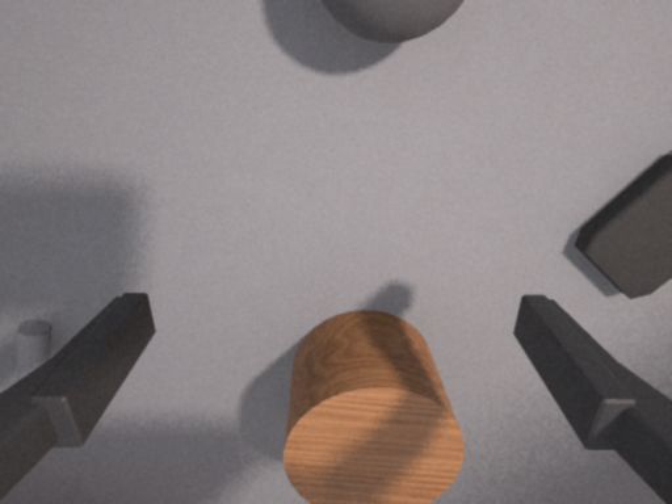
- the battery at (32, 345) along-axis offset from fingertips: 3.7 cm
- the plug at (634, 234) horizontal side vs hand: right
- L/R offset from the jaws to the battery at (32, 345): 11.2 cm to the left
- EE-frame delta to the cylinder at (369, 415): 1.1 cm to the right, 4.1 cm down and 0.6 cm forward
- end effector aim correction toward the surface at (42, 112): 9.3 cm to the left and 4.2 cm up
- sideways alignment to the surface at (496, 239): 6.0 cm to the right
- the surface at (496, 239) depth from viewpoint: 15.5 cm
